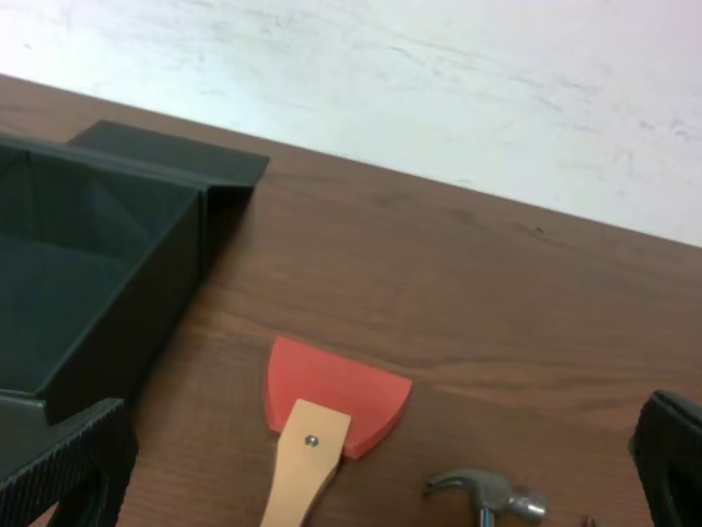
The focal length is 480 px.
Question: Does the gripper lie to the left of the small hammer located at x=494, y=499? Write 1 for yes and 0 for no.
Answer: 1

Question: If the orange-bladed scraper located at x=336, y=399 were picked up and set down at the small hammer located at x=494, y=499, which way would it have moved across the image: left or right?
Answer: right

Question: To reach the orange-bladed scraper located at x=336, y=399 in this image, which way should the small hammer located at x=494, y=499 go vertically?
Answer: up

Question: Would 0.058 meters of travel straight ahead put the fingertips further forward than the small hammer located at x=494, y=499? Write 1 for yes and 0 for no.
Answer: 0

